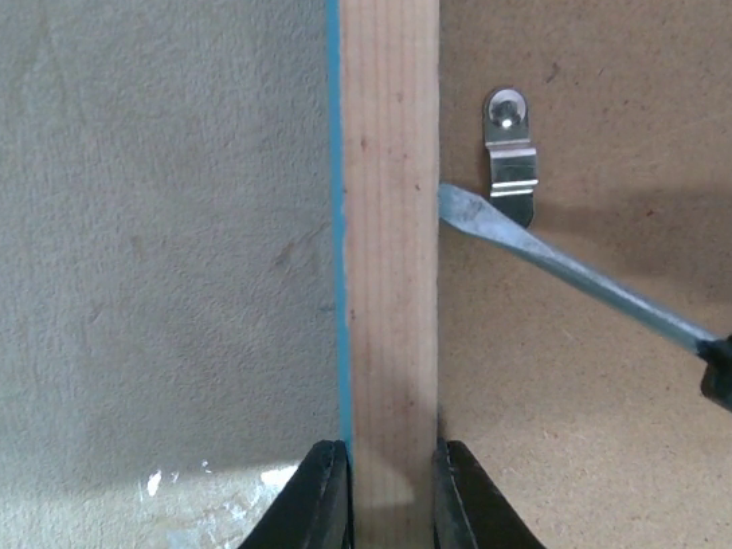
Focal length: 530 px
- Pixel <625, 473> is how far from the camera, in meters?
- Around 0.104 meters.
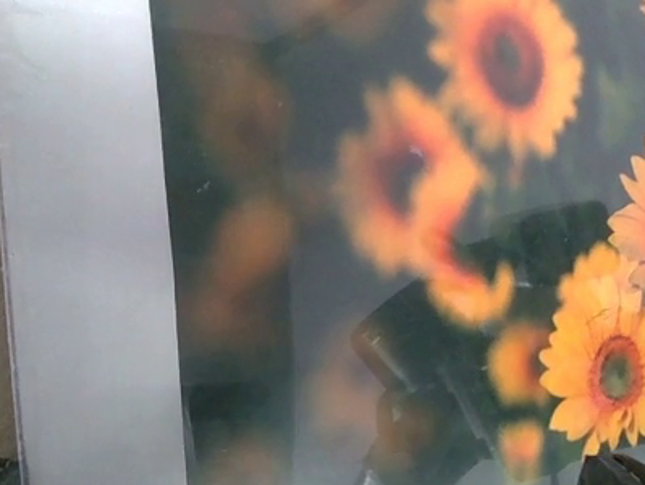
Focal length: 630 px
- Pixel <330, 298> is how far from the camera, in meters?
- Around 0.130 meters.
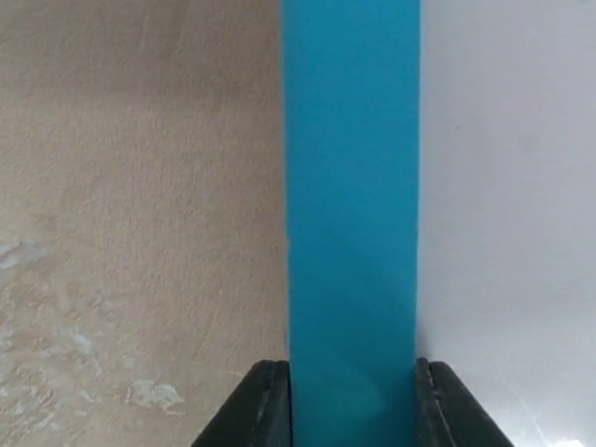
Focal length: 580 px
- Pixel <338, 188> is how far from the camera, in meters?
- Around 0.085 meters.
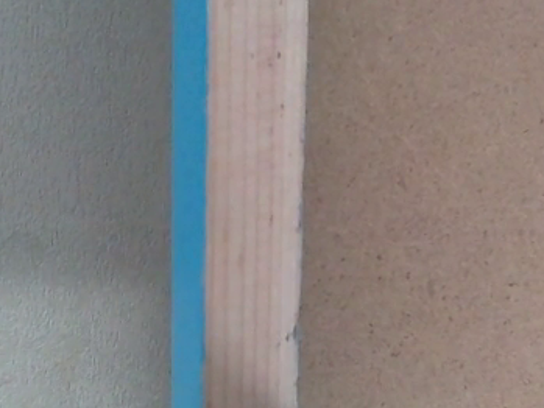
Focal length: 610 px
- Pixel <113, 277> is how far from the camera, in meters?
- Around 0.151 meters.
